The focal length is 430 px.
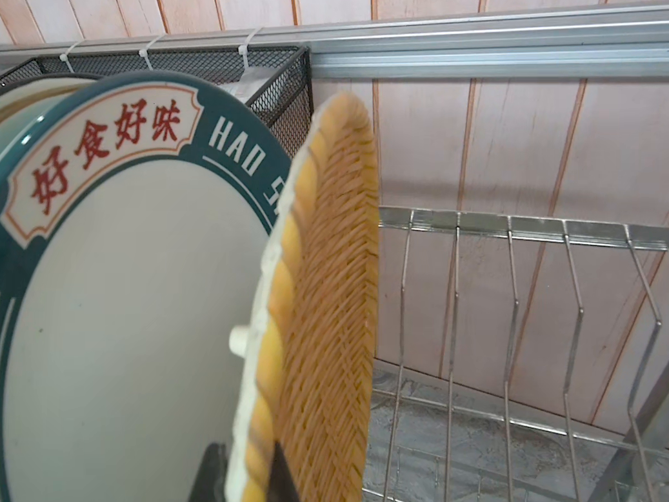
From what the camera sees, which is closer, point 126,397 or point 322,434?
point 126,397

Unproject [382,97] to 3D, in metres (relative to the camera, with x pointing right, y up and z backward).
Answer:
(0.036, 0.125, -0.382)

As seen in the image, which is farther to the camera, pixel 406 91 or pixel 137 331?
pixel 406 91

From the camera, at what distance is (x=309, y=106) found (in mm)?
342

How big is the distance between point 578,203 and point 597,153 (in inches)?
1.70

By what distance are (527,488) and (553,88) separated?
347 mm

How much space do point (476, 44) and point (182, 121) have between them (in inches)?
8.83

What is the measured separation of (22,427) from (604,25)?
33.0 centimetres

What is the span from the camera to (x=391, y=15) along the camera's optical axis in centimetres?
33.9

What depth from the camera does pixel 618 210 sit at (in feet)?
1.278

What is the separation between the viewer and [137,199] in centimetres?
13.6

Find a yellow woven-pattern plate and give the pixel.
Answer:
[335,309]

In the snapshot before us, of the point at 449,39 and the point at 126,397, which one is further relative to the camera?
the point at 449,39

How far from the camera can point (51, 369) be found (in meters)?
0.105

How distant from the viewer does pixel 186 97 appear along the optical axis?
0.147m

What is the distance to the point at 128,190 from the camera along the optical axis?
0.431 feet

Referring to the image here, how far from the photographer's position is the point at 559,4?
0.311 m

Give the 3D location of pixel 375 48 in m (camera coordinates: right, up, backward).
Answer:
(0.026, 0.138, -0.317)
